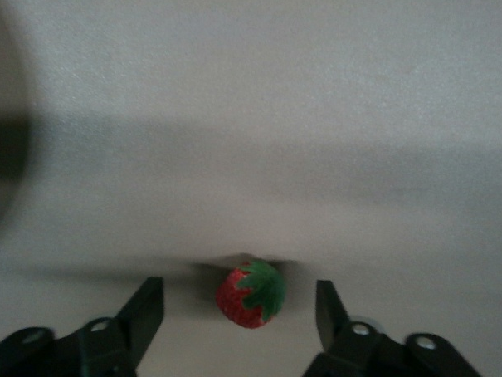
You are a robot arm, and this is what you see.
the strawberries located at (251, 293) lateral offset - 0.6 cm to the right.
